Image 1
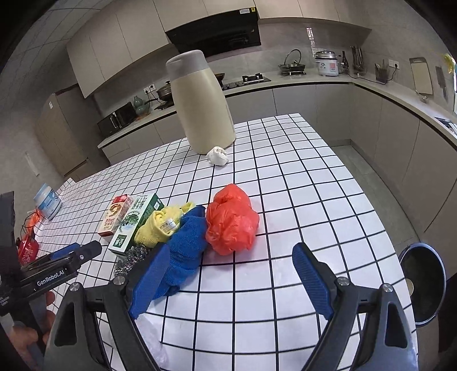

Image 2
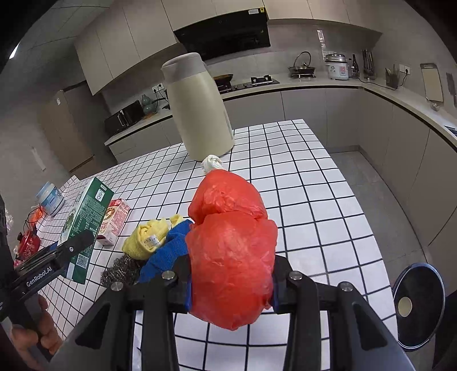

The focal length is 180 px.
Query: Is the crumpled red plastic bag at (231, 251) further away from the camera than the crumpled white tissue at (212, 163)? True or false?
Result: False.
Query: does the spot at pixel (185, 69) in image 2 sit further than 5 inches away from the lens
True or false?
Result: True.
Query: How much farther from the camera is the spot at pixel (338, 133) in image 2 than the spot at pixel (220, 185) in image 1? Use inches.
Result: 46.6 inches.
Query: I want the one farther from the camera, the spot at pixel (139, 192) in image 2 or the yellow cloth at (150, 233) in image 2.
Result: The spot at pixel (139, 192) in image 2.
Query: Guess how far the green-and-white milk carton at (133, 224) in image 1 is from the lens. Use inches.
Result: Roughly 10.5 inches.
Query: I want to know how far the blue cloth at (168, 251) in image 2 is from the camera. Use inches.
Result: Roughly 7.7 inches.
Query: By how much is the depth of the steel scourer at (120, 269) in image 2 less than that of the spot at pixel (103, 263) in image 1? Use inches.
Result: 2.4 inches.
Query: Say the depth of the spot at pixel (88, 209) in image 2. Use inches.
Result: Roughly 6.2 inches.
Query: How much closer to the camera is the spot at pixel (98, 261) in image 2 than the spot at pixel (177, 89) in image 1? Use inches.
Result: 2.4 inches.
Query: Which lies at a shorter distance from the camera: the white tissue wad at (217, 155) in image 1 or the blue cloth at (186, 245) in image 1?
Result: The blue cloth.
